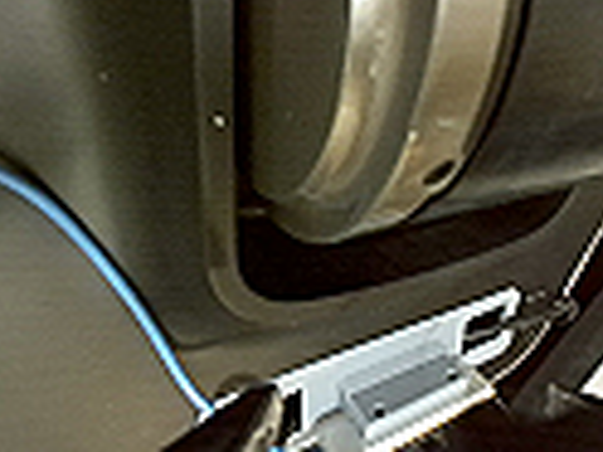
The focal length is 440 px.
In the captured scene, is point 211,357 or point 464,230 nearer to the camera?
point 211,357

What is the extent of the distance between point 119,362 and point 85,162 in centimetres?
7.7

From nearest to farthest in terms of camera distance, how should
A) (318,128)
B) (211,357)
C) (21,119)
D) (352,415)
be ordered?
(318,128)
(21,119)
(211,357)
(352,415)

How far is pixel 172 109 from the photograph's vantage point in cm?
12.6

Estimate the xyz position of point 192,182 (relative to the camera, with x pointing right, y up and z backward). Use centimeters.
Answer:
(-3.3, 1.3, -13.4)

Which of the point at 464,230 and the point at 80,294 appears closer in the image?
the point at 80,294

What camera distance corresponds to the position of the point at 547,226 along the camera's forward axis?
0.749 feet

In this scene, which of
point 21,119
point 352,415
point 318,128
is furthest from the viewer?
point 352,415

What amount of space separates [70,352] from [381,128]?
0.138 m

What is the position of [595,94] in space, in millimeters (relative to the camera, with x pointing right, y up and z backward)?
(70, 31, -100)

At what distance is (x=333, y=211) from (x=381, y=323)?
0.452 feet

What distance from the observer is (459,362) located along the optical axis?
0.824 ft

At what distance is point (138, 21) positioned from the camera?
121 millimetres

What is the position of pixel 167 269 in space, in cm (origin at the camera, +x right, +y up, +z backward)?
(-4.6, -1.5, -15.5)

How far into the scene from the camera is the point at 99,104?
13.3cm

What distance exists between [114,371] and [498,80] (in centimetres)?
16.3

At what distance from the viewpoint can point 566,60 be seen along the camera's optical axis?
0.293 ft

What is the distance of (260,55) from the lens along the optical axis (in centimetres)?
11.5

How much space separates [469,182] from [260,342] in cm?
12.4

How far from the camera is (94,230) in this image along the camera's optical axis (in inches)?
5.75

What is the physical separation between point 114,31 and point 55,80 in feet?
0.074

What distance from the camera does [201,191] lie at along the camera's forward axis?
0.428 ft

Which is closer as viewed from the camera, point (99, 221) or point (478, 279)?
point (99, 221)
